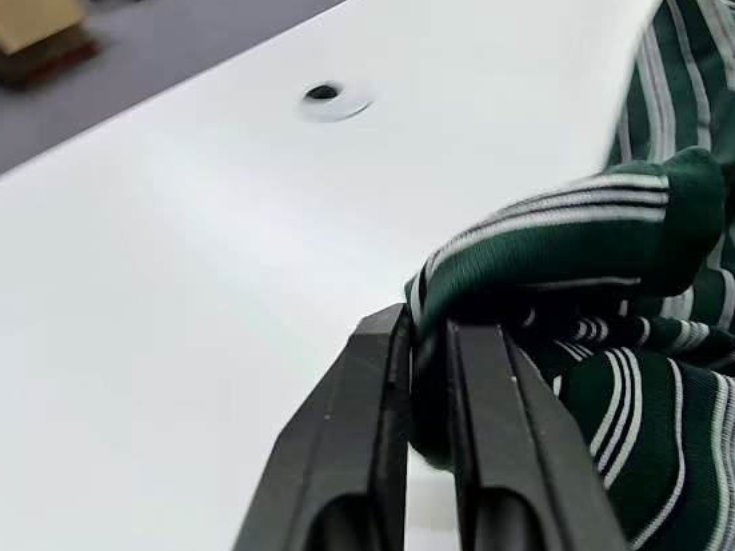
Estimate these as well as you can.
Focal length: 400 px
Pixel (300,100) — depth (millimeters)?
It's roughly 356 mm from the lens.

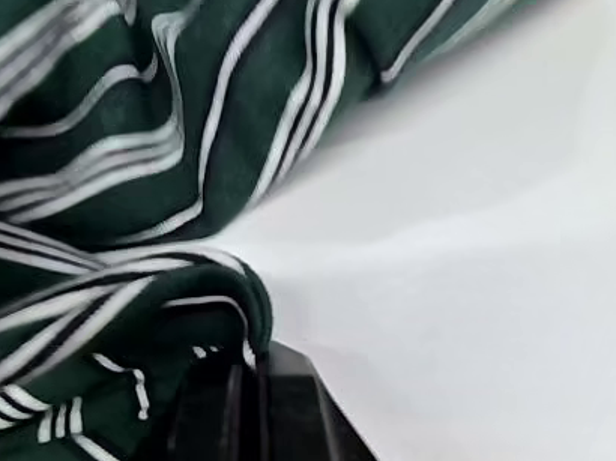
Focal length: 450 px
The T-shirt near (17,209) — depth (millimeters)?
It's roughly 114 mm from the lens.

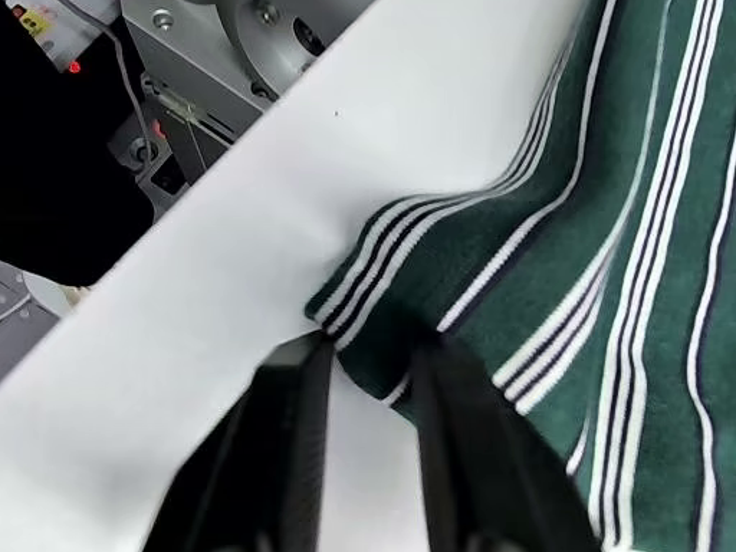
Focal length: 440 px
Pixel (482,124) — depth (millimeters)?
It's roughly 126 mm from the lens.

